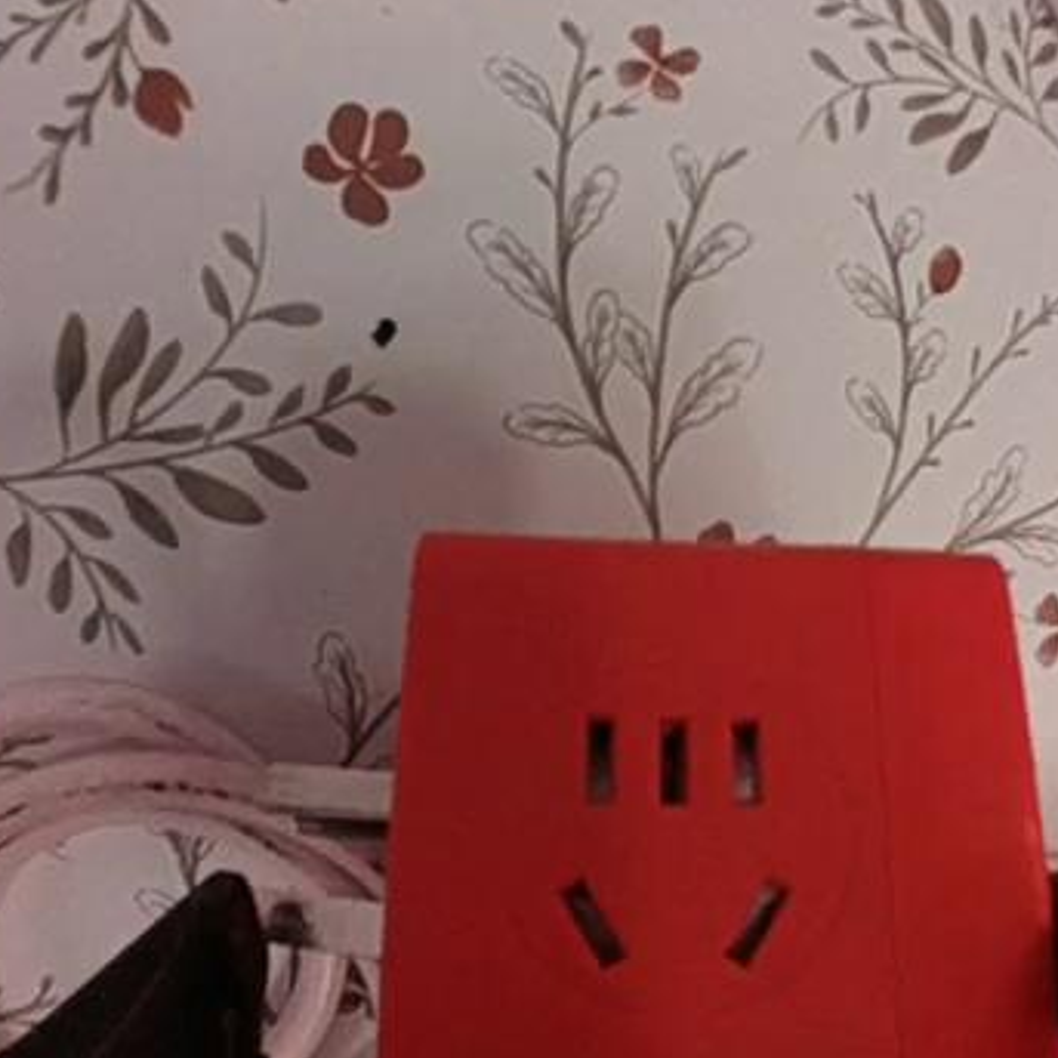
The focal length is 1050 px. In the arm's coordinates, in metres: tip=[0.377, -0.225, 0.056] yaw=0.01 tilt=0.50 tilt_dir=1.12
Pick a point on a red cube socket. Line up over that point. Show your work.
Red cube socket: at (720, 902)
Spot straight below the gripper: (641, 946)
Offset right in the picture: about 0.003 m
Offset up in the picture: about 0.012 m
Picture right, in the arm's axes = (cos(yaw), sin(yaw)) = (cos(0.01), sin(0.01)) = (1.000, 0.010)
Picture up, in the arm's axes = (-sin(yaw), cos(yaw)) = (-0.010, 1.000)
Move = offset right * picture right + offset up * picture up = 0.003 * (1.000, 0.010) + 0.012 * (-0.010, 1.000) = (0.003, 0.012) m
Goal = tip + move = (0.377, -0.225) + (0.003, 0.012) = (0.380, -0.213) m
Length of the move = sqrt(0.003^2 + 0.012^2) = 0.012 m
Lined up before the move (within 0.02 m)? 0.012 < 0.02, so yes
